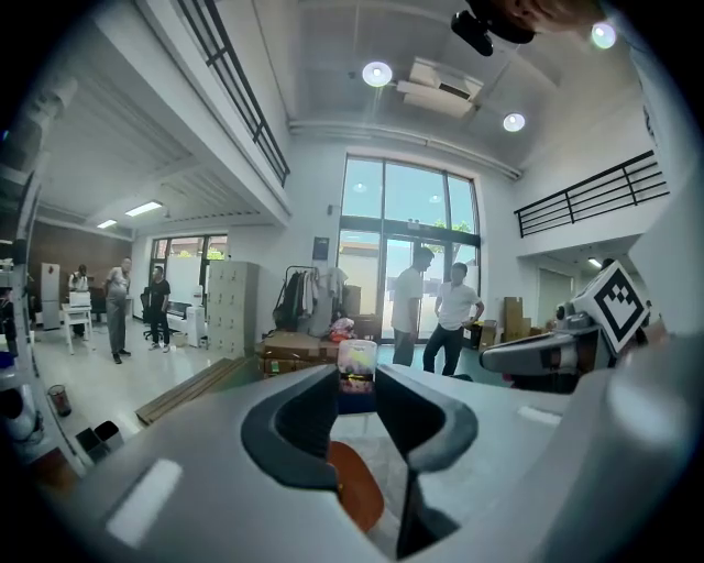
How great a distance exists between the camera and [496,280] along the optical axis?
3152mm

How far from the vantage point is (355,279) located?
332.2cm

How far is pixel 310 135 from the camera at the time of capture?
302.7 cm

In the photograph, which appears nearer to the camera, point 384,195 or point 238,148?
point 238,148

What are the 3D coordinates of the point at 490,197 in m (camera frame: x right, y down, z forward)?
(3.362, -2.179, 3.172)

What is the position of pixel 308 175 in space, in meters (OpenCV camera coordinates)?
(-0.960, -2.288, 3.039)

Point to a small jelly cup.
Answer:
(356, 366)

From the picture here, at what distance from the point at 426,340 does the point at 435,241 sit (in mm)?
2193

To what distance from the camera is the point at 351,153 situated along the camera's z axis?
3.297 m

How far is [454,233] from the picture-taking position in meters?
3.400

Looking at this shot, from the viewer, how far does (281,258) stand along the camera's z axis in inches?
116.35

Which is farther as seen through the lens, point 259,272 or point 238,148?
point 259,272

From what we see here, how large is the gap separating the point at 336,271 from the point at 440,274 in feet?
7.539

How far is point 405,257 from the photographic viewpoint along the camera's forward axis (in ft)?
11.205

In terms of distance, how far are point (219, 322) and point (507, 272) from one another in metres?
6.230

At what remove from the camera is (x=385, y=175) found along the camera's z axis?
3381mm

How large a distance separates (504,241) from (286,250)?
16.238 ft
